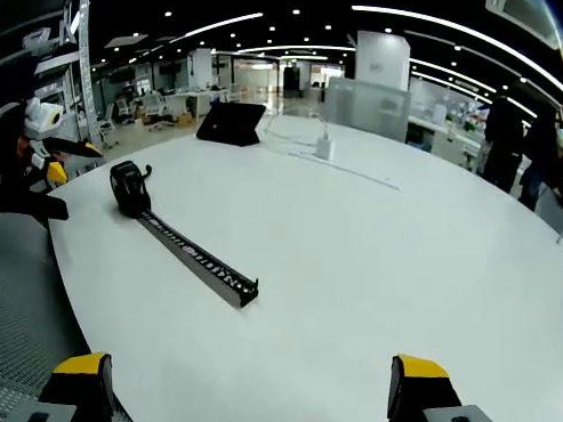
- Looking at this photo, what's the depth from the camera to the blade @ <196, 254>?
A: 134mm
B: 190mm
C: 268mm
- C
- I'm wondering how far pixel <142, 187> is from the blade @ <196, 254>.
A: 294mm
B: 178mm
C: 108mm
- B
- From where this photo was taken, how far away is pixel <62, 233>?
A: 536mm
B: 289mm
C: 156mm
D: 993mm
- B
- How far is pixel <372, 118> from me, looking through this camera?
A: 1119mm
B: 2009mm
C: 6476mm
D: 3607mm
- A
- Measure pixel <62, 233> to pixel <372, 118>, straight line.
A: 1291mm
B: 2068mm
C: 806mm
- A
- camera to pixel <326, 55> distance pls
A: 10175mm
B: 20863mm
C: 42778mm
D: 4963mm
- D
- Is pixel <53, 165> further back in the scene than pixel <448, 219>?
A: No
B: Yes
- A
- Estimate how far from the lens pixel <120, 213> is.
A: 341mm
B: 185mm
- A
